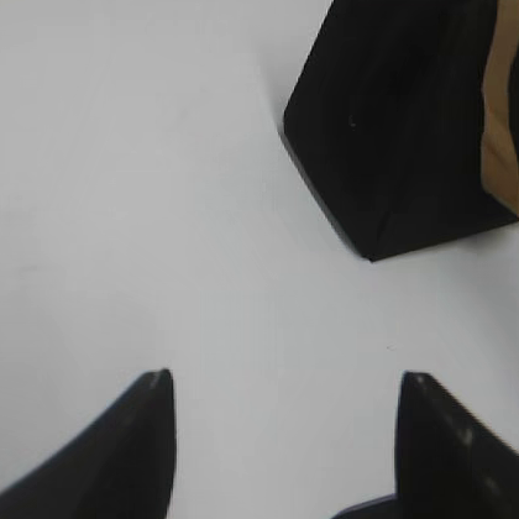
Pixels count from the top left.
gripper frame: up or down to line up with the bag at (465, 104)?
up
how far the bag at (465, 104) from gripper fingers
29.7cm
